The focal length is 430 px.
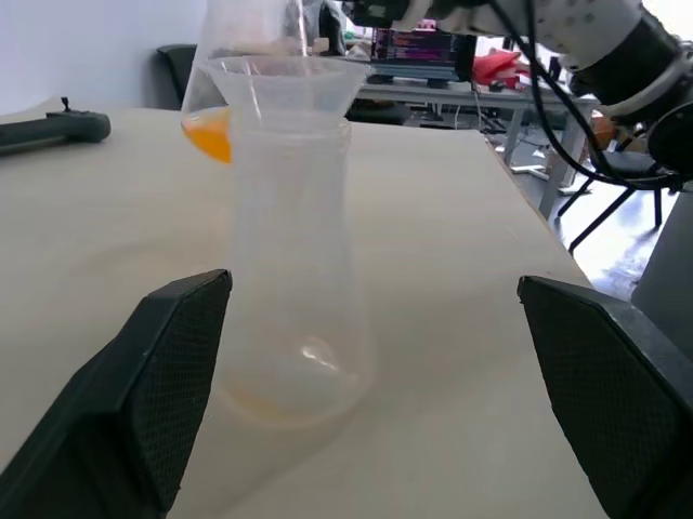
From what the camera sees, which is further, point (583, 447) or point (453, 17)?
point (453, 17)

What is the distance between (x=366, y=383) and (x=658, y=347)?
0.150 m

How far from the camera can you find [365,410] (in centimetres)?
18.8

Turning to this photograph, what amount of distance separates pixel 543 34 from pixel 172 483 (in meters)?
0.340

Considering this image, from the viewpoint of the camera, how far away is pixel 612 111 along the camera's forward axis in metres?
0.323

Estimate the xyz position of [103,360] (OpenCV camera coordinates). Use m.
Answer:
(-0.035, 0.015, 0.062)

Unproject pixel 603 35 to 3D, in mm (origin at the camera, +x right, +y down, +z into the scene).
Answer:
(174, -153, 284)

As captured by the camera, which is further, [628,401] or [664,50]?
[664,50]

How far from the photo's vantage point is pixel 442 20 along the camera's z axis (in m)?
0.293

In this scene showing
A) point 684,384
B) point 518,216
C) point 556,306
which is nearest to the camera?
point 684,384

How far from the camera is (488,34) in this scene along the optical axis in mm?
296

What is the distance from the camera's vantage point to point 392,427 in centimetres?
18.1

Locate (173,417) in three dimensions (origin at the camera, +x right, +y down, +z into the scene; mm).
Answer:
(-28, 25, 68)

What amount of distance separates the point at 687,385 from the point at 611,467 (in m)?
0.019

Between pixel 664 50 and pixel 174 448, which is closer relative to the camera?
pixel 174 448

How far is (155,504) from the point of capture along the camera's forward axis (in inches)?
2.56

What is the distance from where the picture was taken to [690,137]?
0.304m

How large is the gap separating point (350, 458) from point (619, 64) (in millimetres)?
315

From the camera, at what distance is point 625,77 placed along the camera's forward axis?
0.299 meters

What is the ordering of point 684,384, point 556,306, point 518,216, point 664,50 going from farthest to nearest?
point 518,216 > point 664,50 > point 556,306 > point 684,384

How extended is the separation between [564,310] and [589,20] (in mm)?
287

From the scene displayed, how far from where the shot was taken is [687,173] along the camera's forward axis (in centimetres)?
32.7
